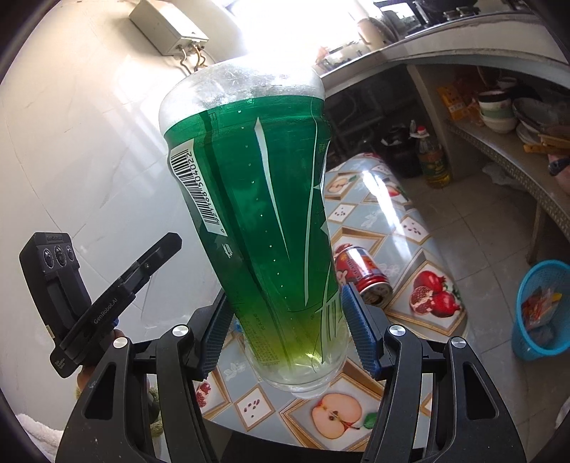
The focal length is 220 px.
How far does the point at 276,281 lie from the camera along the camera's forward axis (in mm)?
80

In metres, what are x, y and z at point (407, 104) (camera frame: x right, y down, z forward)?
(0.791, -0.876, 1.139)

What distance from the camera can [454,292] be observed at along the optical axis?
0.240 metres

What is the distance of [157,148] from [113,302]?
0.758 metres

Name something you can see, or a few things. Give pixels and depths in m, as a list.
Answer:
- worktop (402,228): 0.364 m

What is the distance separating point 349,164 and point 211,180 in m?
0.711

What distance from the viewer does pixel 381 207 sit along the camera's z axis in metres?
0.441

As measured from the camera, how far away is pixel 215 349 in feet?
0.246

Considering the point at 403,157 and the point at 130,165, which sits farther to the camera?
the point at 403,157

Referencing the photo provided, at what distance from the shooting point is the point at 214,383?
349 millimetres

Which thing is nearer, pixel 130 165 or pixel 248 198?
pixel 248 198

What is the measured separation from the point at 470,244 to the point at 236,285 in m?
0.953

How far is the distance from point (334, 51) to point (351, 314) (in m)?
1.709

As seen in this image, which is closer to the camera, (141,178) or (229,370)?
(229,370)

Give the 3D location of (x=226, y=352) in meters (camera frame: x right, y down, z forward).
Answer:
(-0.139, 0.252, 0.404)

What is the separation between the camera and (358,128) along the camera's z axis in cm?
134.4

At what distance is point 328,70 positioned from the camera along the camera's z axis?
1214 millimetres

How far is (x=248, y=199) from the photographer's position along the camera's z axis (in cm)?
6.7
